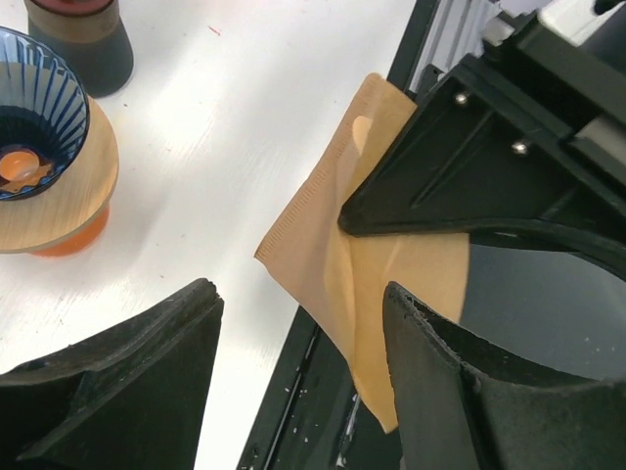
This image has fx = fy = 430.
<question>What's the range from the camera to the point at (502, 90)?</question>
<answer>0.149 m</answer>
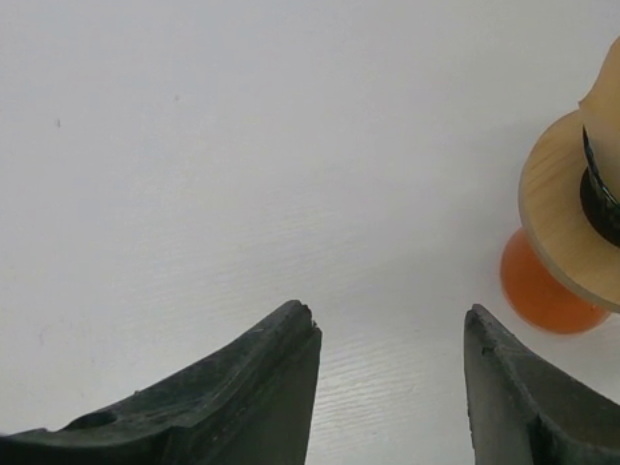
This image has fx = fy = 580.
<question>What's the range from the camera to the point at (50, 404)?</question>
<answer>0.403 m</answer>
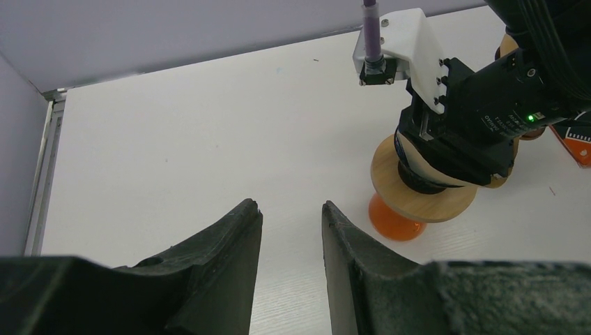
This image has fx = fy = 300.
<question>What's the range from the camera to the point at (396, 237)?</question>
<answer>0.445 m</answer>
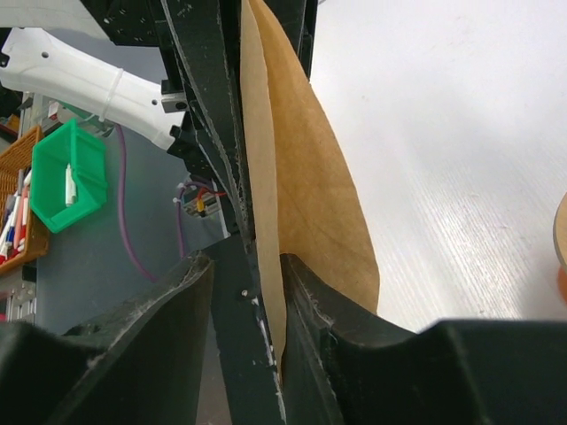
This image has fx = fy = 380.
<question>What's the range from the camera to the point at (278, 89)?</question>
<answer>0.121 m</answer>
